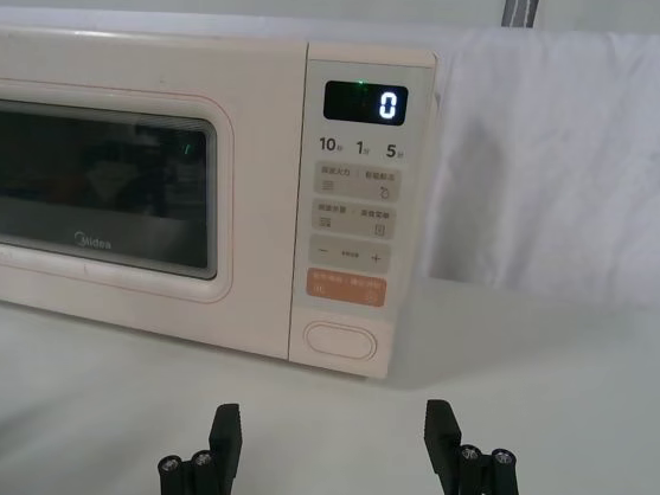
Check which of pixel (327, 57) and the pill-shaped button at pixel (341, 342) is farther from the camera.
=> The pill-shaped button at pixel (341, 342).
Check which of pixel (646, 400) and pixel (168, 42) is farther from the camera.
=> Pixel (646, 400).
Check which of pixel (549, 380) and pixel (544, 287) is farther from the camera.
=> Pixel (544, 287).
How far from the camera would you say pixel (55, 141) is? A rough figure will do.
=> 358 millimetres.
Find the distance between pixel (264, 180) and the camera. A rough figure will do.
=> 332 millimetres.
